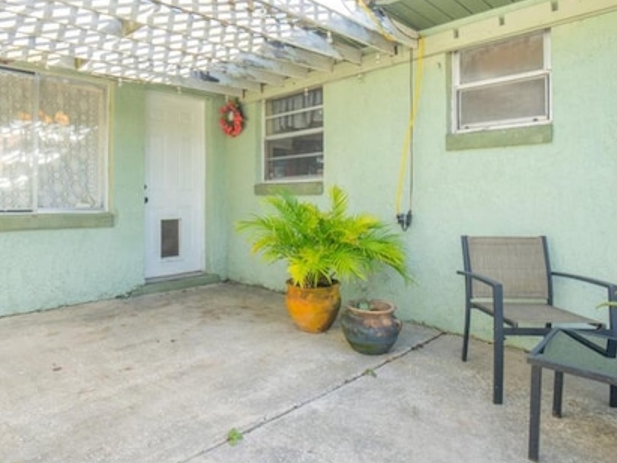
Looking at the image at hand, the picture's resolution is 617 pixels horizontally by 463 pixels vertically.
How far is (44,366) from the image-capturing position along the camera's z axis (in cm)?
276

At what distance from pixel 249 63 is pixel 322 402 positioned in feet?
9.52

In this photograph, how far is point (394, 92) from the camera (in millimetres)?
3881

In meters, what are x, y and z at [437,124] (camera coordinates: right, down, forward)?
(1.05, -0.90, 3.65)

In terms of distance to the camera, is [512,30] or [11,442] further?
[512,30]

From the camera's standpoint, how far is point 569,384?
112 inches

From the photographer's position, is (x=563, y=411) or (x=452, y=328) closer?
(x=563, y=411)

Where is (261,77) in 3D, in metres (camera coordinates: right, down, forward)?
(-0.50, -1.60, 4.36)

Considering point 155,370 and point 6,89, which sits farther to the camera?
point 6,89

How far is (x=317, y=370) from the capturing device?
113 inches

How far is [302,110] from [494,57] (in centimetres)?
198

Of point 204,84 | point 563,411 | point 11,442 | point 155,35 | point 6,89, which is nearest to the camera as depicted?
point 11,442

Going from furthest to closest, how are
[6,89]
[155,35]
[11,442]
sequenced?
[6,89]
[155,35]
[11,442]

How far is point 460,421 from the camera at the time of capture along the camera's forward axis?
233 centimetres

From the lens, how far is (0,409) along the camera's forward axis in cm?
219

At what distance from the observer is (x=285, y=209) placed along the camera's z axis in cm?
364

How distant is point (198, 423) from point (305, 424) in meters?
0.53

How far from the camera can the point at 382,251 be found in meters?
3.39

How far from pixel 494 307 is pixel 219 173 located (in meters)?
3.72

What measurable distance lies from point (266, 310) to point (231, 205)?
1.68m

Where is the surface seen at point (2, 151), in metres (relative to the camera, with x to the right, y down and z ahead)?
(-2.83, -0.74, 3.69)

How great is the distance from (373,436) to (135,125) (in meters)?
3.82

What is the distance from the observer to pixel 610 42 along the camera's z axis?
2891 millimetres
